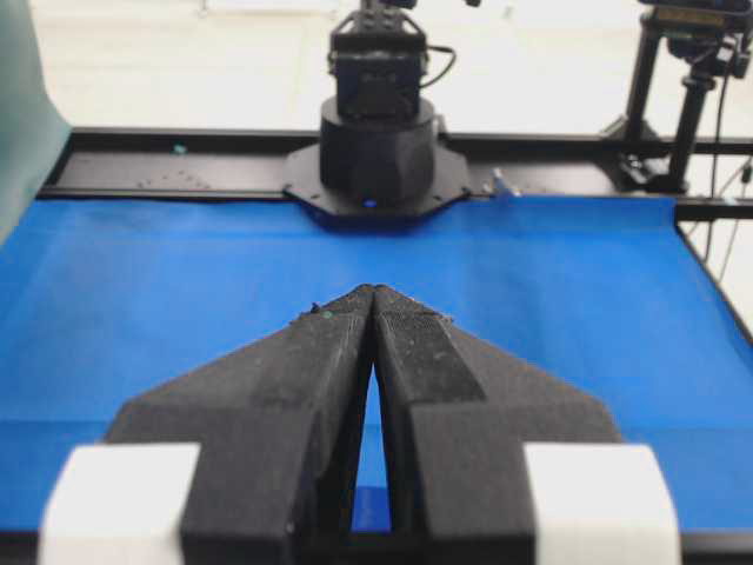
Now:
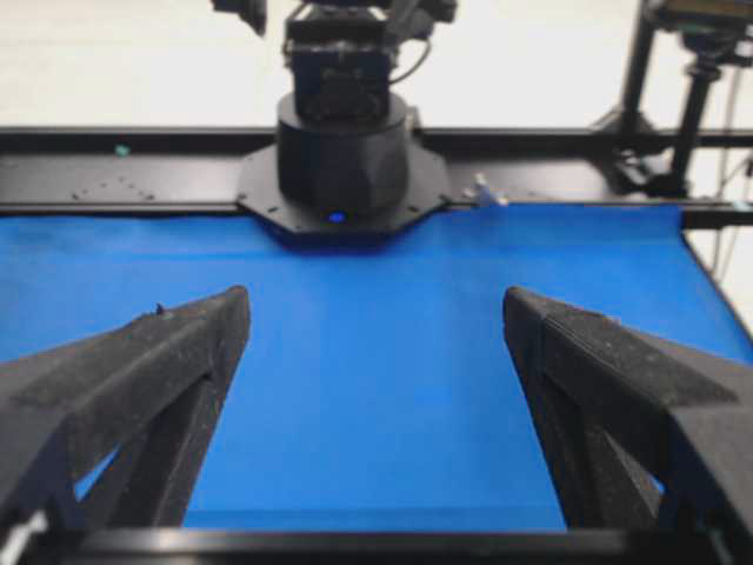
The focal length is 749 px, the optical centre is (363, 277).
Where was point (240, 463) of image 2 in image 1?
hidden
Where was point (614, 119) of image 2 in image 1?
[620, 127]
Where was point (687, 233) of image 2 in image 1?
[682, 225]
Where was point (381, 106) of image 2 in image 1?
[412, 107]
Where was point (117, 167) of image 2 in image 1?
[176, 163]
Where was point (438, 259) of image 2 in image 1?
[459, 241]
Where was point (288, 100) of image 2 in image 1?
[331, 102]
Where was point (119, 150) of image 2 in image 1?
[177, 148]
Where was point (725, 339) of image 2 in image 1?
[708, 309]
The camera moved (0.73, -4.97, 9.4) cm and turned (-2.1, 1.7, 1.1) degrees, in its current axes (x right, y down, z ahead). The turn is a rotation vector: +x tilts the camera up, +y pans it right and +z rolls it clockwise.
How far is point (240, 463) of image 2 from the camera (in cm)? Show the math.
Match in image 1: hidden, so can't triangulate
Depth by eye ≈ 47.2 cm
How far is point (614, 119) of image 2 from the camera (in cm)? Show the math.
Match in image 1: (620, 127)
Lens distortion: small
Without the rotation = (620, 127) rotated by (2.1, -1.7, -1.1) degrees = (594, 95)
Shift in y = 95 - 119 = -24 px
Pixels from centre = 95 - 277 = -182 px
Depth = (focal length · move down - pixels from centre · move ahead) / shift = (749 · (-4.97) - (-182) · 9.4) / (-24) = (-3722.53 - (-1710.8)) / (-24) = -2011.73 / (-24) = 83.8 cm
